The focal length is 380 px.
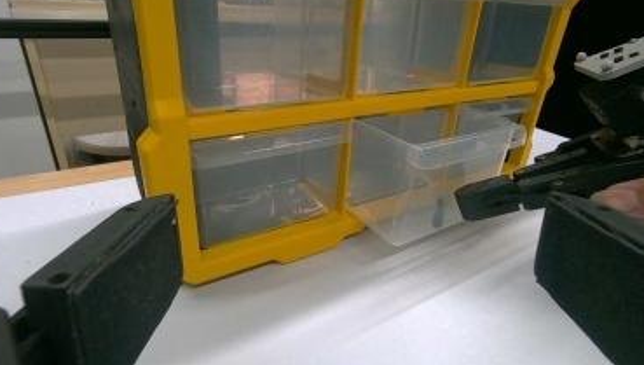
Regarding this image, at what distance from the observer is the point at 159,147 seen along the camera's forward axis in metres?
0.20

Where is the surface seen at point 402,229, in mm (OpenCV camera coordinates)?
(58, 34, 273)

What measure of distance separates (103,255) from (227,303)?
202mm

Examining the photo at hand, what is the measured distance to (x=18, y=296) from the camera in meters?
0.25

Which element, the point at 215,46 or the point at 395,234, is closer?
the point at 215,46

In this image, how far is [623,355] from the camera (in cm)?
7.0

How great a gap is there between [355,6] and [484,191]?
15.5 cm

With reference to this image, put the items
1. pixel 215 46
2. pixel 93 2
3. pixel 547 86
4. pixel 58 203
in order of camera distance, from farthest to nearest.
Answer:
pixel 93 2 → pixel 547 86 → pixel 58 203 → pixel 215 46

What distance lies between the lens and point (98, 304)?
0.201 ft

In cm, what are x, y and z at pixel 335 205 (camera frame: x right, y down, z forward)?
(1.1, 1.9, 31.4)

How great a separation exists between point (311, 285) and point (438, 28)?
221mm

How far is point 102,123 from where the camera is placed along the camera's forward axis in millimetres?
1295

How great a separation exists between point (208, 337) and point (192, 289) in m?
0.04

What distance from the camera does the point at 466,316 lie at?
257mm

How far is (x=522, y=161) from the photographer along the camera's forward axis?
42.9cm

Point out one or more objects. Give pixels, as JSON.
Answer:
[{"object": "clear plastic drawer", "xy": [428, 179]}]

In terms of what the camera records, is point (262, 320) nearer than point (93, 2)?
Yes

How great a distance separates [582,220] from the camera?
7.8 cm
